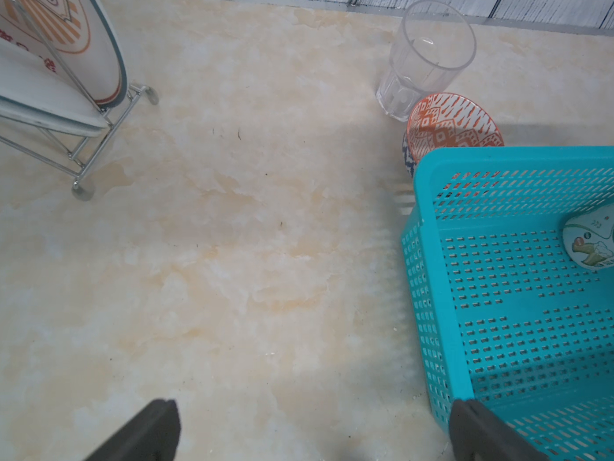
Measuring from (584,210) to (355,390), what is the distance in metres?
0.35

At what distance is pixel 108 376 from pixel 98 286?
7.2cm

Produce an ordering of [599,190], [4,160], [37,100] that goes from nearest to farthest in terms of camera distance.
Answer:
[37,100], [4,160], [599,190]

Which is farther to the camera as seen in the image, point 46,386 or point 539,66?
point 539,66

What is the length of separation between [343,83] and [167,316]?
0.32 metres

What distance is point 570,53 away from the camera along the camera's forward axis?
1.601ft

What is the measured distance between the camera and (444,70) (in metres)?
0.30

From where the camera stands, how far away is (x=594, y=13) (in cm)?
49.1

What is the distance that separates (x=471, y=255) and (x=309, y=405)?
0.24 metres

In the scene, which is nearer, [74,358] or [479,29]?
[74,358]

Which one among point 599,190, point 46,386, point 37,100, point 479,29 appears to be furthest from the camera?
point 479,29

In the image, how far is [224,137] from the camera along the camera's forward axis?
1.062 ft

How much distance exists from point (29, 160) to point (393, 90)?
37.7cm

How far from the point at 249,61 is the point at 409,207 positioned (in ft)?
0.82

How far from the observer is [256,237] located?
30.1 cm

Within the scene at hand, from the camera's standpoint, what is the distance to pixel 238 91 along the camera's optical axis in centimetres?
34.3

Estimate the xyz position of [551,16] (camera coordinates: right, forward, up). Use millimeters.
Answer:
(389, 484, 320)

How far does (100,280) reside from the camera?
0.26 metres

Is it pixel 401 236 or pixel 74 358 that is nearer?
pixel 74 358

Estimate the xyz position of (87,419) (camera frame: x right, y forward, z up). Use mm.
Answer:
(-178, 234, -143)

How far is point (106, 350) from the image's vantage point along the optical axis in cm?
24.9

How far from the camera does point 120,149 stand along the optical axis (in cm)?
29.7

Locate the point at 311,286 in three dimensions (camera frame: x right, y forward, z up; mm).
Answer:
(5, 300, -53)
